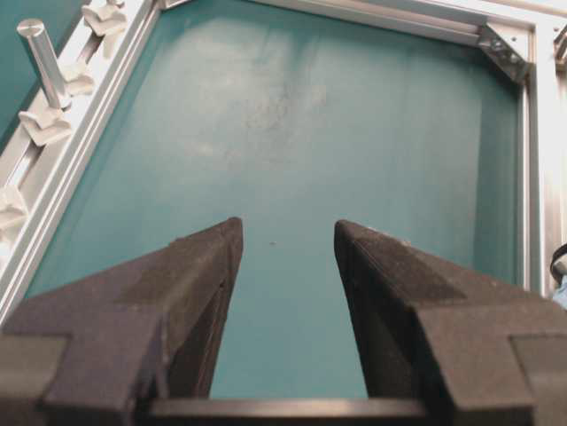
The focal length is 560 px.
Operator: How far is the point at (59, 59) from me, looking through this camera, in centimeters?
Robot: 31.0
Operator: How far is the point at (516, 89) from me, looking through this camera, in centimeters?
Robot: 36.1
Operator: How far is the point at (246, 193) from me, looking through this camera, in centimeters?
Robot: 31.0
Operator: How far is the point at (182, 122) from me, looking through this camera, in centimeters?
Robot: 33.0
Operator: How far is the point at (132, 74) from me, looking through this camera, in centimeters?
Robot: 34.5
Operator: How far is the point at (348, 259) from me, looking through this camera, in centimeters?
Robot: 13.3
